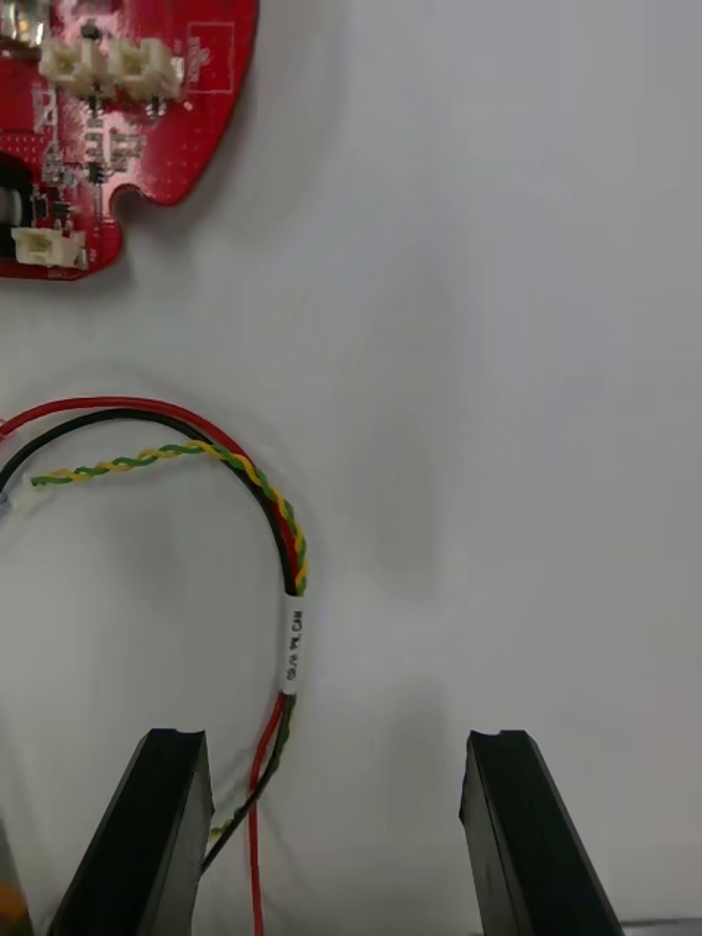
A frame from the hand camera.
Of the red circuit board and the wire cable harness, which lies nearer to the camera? Pretty sure it's the red circuit board.
